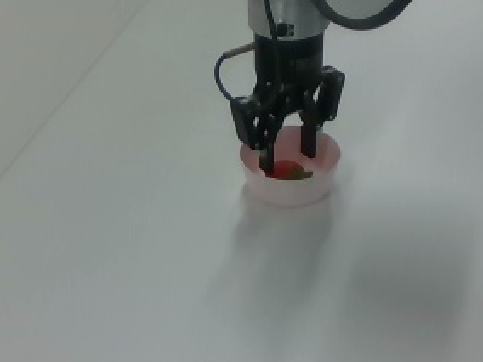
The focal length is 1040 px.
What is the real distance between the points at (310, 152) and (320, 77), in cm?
9.8
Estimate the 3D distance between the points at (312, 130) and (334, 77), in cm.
6.6
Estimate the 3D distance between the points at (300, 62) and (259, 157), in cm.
13.4
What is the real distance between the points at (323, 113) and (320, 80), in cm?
4.9
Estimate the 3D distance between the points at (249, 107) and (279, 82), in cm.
4.3
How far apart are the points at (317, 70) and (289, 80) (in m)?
0.03
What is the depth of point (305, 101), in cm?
114.5
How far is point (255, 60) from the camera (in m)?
1.12
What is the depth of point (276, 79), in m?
1.10
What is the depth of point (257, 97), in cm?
112.6
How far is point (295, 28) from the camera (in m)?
1.06
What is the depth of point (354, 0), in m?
0.92
